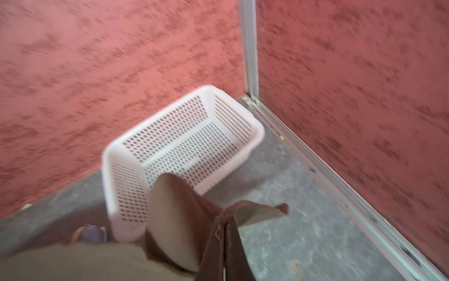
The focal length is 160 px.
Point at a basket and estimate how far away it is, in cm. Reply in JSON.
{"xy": [198, 138], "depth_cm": 50.2}
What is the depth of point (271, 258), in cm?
29.6
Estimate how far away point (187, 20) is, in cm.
39.6
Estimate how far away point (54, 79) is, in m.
0.353
